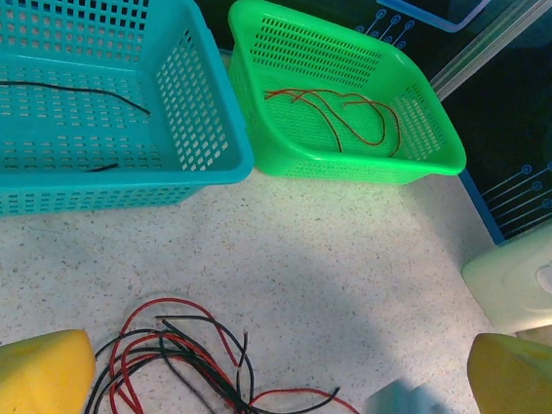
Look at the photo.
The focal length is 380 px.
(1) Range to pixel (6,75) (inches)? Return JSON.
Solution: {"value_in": 15.3}
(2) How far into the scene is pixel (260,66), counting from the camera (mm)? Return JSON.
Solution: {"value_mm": 591}
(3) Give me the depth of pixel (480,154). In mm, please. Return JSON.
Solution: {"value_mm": 785}
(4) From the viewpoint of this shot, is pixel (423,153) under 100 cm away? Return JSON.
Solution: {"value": true}
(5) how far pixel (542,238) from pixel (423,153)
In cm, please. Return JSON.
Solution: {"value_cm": 21.8}
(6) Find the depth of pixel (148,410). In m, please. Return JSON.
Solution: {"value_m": 0.305}
